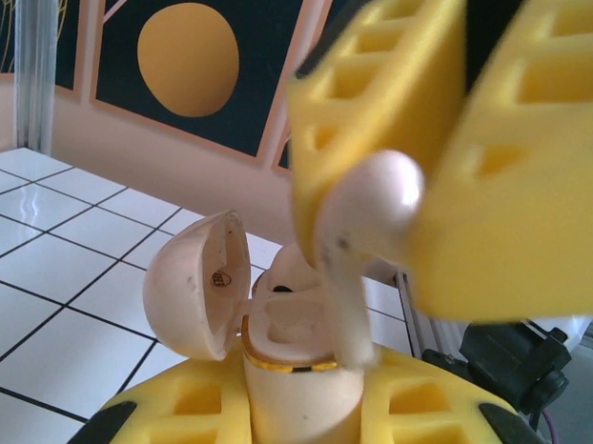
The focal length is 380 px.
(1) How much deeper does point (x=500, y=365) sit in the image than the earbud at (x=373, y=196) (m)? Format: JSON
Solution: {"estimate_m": 0.298}
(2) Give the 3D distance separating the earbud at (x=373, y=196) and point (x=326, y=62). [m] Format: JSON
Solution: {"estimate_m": 0.041}
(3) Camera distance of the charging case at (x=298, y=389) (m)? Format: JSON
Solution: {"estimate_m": 0.058}
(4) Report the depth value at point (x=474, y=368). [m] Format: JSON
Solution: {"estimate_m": 0.387}
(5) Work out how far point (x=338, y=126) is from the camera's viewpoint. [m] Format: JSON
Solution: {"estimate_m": 0.060}
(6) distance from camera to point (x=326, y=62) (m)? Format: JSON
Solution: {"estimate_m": 0.076}
